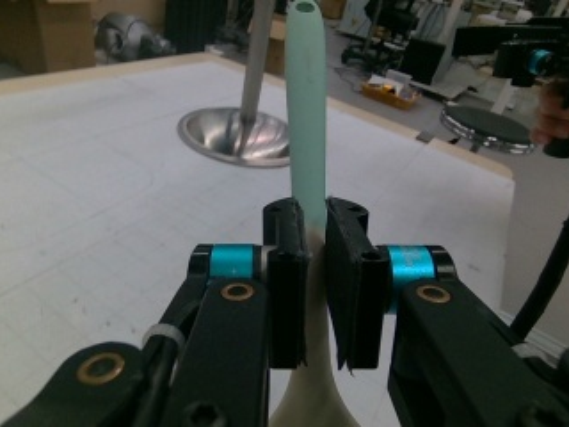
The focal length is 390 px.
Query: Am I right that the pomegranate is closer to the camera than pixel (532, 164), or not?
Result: No pomegranate in view, so I can't say.
